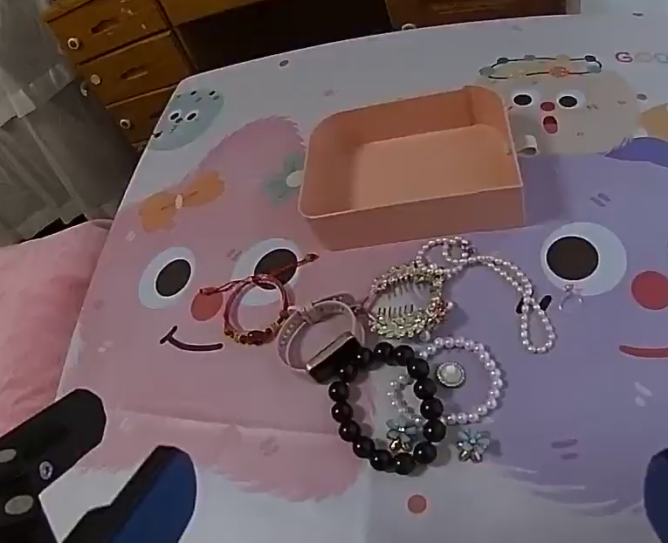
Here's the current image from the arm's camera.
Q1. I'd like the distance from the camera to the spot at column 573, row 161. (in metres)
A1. The spot at column 573, row 161 sits about 0.426 m away.

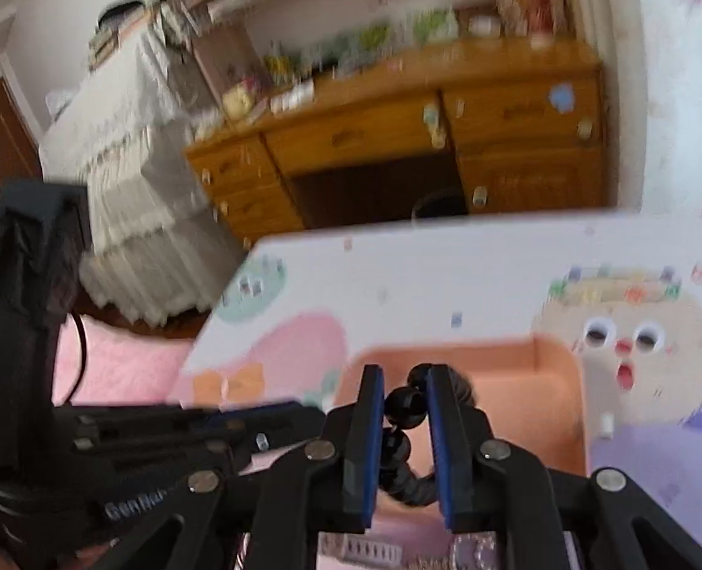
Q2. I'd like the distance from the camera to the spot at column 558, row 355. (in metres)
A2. The spot at column 558, row 355 sits about 0.237 m away.

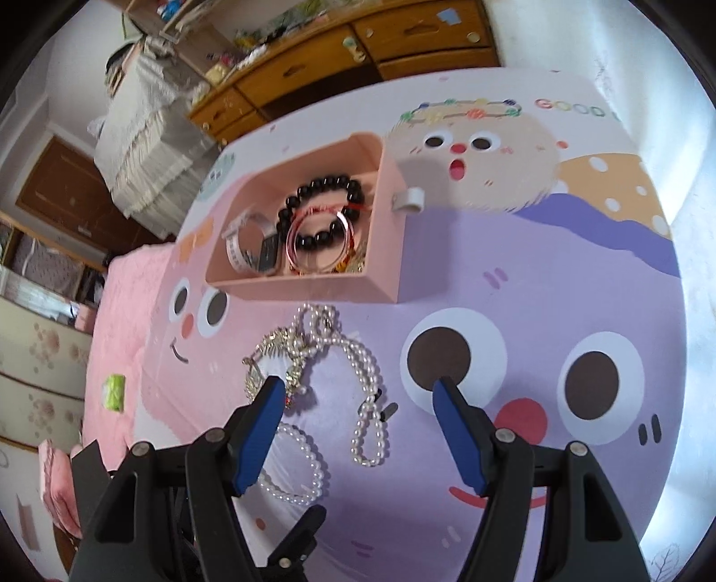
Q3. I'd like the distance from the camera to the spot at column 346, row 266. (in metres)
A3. The spot at column 346, row 266 sits about 0.206 m away.

